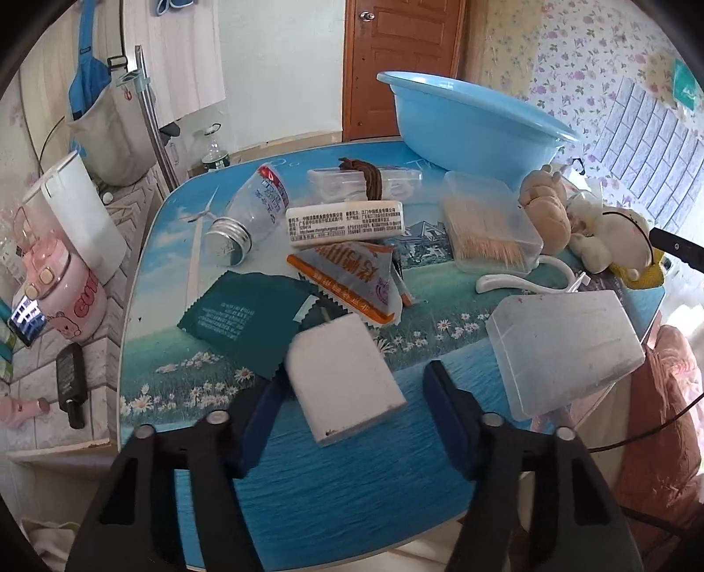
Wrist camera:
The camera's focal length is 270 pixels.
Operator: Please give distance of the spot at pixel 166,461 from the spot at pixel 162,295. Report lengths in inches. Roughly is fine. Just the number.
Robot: 5
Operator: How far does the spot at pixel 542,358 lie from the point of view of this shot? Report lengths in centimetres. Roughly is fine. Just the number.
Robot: 10
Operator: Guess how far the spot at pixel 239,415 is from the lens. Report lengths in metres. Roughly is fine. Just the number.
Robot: 0.08
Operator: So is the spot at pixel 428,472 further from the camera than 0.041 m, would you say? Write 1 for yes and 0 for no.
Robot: 1
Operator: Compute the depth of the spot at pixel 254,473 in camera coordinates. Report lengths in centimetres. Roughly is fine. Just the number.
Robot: 9
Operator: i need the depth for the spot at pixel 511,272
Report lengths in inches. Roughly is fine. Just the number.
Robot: 6
